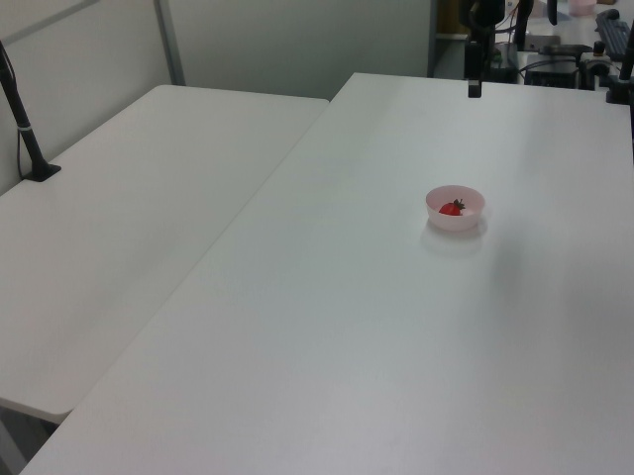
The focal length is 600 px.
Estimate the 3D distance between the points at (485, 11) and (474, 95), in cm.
13.6
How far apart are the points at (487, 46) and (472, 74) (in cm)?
5.8
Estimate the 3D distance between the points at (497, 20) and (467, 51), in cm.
6.9
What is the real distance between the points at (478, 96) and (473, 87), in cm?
2.2
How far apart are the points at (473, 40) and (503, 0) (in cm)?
7.3
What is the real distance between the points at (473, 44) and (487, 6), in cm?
6.0
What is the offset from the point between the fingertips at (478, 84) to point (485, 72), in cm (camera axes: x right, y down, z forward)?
2.0, -2.8, 2.7
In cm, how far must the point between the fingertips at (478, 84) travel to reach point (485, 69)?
4.5
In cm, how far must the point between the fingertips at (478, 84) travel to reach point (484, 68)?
4.5
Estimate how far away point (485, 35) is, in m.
0.985
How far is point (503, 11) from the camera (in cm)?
96.1
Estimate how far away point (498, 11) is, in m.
0.952
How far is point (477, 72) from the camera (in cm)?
97.4
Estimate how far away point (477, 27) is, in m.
0.964
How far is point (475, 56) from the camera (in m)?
0.962
